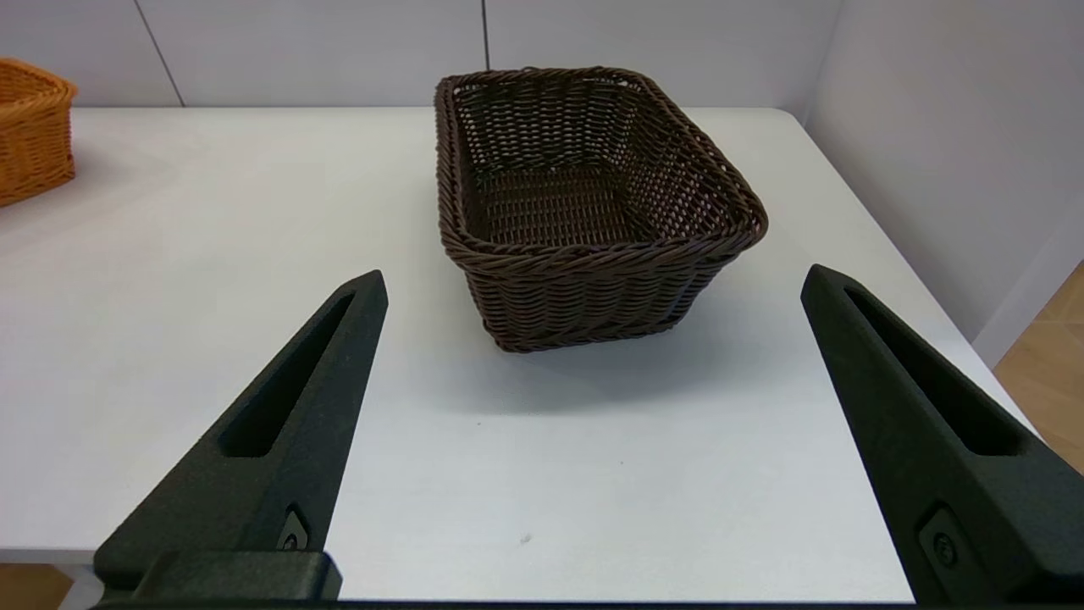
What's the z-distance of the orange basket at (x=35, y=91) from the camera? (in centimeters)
54.6

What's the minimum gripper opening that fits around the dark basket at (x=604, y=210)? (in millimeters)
192

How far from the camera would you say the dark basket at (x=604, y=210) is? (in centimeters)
48.5

